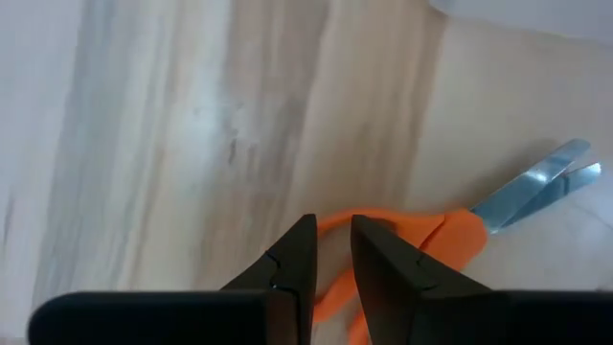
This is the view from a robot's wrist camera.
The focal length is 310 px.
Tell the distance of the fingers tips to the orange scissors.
4 cm

